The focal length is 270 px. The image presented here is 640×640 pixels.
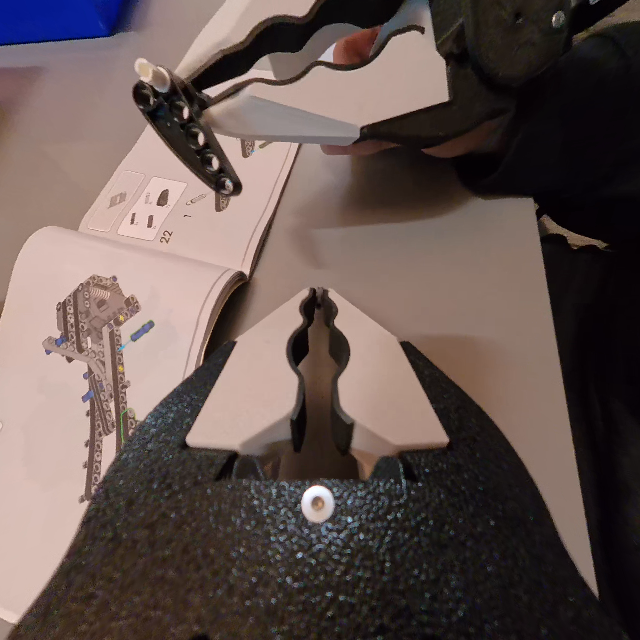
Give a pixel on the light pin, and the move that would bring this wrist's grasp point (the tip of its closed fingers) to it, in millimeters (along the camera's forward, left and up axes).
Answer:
(150, 71), offset (-78, 47, 54)

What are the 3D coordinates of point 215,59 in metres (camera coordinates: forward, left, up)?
(0.090, 0.035, 0.088)

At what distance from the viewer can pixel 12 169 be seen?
211 mm

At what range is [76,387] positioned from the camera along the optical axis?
0.476 feet

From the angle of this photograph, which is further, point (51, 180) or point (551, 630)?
point (51, 180)

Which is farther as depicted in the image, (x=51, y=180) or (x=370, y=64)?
(x=51, y=180)

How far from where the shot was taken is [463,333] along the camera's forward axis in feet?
0.508

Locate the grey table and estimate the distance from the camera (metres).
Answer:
[415, 277], 0.168 metres

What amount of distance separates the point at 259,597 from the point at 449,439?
0.162 feet

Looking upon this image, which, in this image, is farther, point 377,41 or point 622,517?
point 622,517

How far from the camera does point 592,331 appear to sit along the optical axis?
0.200 meters

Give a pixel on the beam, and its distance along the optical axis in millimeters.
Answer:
(188,133), 87 millimeters

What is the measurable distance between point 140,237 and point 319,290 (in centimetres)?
12.8

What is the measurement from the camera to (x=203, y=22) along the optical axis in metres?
0.266

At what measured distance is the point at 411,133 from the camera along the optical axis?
0.111 metres

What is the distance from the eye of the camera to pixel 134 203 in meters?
0.191

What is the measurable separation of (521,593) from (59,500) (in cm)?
19.3

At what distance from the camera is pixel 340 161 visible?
0.659 ft

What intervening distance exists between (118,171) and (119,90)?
0.328ft

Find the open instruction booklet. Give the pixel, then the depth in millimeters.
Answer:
(173, 259), 155 millimeters

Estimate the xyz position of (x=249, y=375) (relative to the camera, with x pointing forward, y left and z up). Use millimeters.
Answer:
(83, 22, -17)
